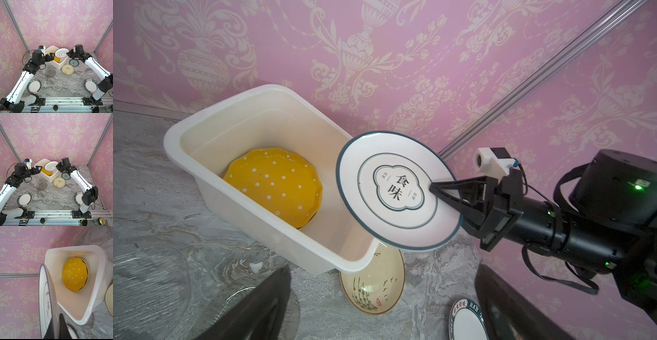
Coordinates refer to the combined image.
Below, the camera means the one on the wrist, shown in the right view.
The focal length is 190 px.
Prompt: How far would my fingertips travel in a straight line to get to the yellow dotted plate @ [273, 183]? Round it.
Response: 42 cm from the fingertips.

